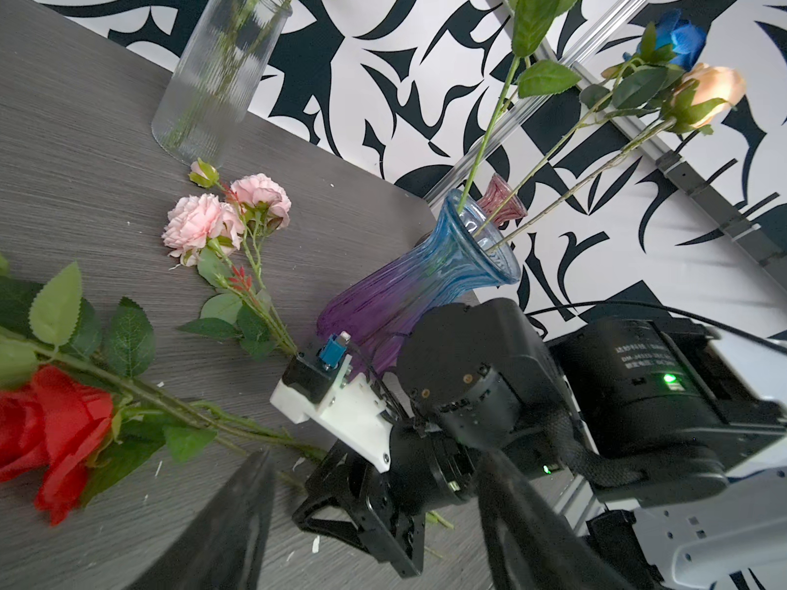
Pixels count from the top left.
Please, the length of the green leaf at pixel 53,312?

40 mm

